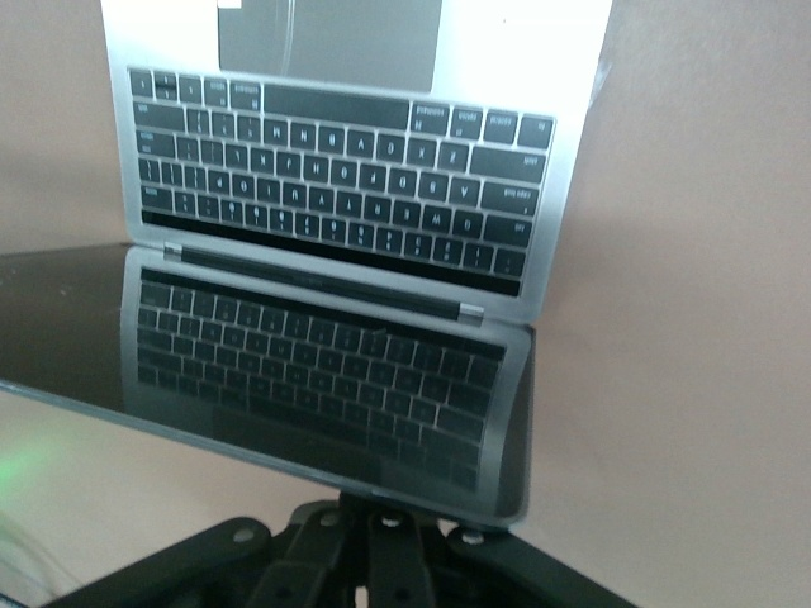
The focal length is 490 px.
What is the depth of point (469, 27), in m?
0.254
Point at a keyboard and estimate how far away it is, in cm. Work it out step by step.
Location: (409, 186)
Opposite edges: (316, 253), (342, 92)
Size in the image = sqrt((342 - 316)**2 + (253 - 92)**2) = 163 px
Real size ~ 9.9 cm
Distance = focal length * real size / size in the image = 490 * 9.9 / 163 = 29.8 cm
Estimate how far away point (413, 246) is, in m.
0.301
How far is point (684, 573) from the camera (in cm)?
33.9
